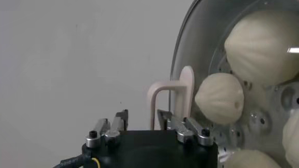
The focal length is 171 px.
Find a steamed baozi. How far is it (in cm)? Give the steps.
Pixel: (220, 99)
Endpoints: (210, 120), (233, 75)
Size in the image = sqrt((233 - 210)^2 + (120 - 75)^2) = 51 px
True size ≈ 7.4 cm
Depth = focal length * true size / size in the image = 171 * 7.4 / 51 = 24.8 cm
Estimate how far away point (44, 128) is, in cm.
53.4
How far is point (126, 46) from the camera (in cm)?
50.8
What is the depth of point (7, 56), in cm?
49.7
